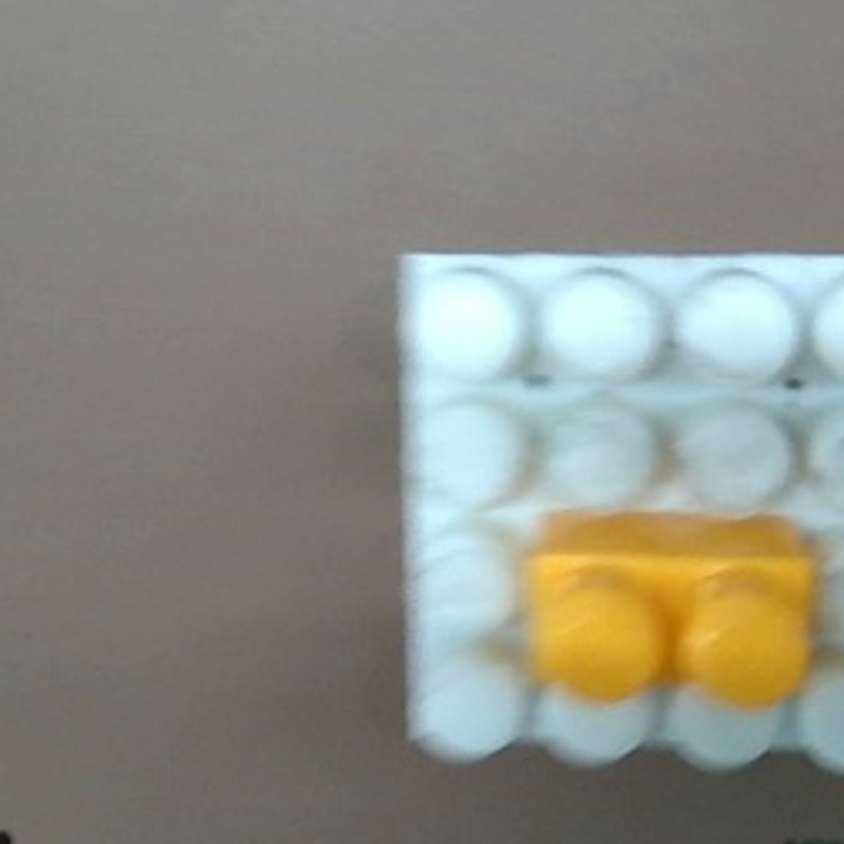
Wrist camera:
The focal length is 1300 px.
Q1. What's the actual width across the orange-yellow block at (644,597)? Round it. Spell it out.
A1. four centimetres

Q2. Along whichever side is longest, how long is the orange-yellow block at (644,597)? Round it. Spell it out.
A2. six centimetres

